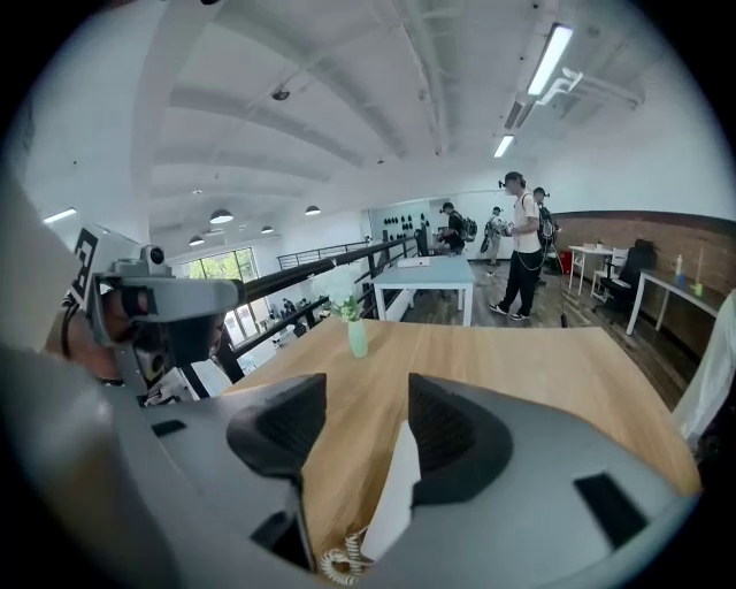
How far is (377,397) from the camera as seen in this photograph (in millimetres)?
370

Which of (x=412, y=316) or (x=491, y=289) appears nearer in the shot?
(x=412, y=316)

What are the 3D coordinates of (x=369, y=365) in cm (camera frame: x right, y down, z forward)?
(0.6, 21.9, 48.6)

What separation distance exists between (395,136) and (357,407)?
531.1 centimetres

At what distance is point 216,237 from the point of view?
511.0 centimetres

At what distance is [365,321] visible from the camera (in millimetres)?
763

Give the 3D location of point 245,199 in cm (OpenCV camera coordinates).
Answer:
(-426.7, -319.4, 489.8)

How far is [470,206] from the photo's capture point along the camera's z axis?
446.4 centimetres

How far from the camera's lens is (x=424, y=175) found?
4.744 meters

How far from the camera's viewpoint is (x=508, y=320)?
1736 mm

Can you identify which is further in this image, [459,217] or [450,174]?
[450,174]

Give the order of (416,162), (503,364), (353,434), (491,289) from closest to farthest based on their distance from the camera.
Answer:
(353,434) → (503,364) → (491,289) → (416,162)

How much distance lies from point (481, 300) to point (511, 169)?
437.3 cm

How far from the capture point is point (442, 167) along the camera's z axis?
14.490ft

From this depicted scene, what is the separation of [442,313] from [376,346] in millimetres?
1915

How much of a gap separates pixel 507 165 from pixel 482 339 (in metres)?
5.950

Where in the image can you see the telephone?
[397,496]

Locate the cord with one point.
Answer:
[339,565]

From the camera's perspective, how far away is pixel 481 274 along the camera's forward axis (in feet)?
11.728
